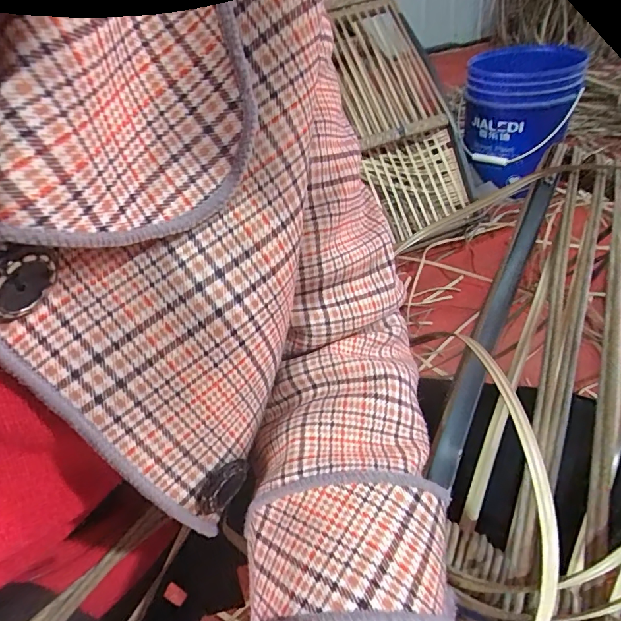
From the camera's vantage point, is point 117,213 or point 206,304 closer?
point 117,213

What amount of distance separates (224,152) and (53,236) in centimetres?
6.0

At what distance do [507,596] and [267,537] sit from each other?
0.105 meters

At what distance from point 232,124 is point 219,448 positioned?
120 millimetres

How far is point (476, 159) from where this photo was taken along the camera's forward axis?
1.350 metres

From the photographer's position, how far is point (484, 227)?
1.195 m

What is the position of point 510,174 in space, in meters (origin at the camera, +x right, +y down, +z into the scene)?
(0.570, -0.388, 1.213)

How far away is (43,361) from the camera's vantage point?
13.6 centimetres

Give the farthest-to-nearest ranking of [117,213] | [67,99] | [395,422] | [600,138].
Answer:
1. [600,138]
2. [395,422]
3. [117,213]
4. [67,99]

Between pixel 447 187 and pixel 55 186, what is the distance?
45.89 inches

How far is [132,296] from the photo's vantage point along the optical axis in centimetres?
14.6

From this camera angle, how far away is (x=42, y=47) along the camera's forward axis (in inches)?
3.93

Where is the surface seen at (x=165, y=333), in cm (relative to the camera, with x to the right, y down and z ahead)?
(-5.1, 0.8, 15.1)

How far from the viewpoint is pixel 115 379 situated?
0.483 ft

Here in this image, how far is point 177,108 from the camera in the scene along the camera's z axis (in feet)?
0.451

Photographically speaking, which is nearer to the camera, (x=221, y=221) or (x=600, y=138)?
(x=221, y=221)

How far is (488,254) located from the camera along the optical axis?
114.2cm

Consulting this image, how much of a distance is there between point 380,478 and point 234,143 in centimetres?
12.9

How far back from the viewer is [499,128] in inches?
47.20

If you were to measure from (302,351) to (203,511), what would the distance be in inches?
3.15

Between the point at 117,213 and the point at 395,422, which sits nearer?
the point at 117,213

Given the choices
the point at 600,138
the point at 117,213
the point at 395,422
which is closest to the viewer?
the point at 117,213

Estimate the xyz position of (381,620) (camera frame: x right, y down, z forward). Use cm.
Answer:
(2.1, 9.2, 12.6)
